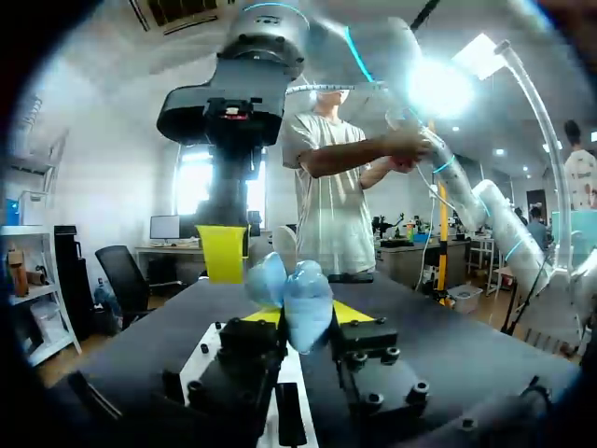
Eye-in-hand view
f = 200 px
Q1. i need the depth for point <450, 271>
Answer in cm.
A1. 158.2 centimetres

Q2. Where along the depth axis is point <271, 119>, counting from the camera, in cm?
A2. 12.5 centimetres

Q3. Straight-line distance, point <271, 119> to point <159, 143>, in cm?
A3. 349.0 centimetres

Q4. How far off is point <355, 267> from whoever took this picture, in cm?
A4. 74.7 centimetres

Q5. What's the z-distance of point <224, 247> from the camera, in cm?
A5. 12.4 centimetres

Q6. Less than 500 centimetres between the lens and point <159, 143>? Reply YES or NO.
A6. YES

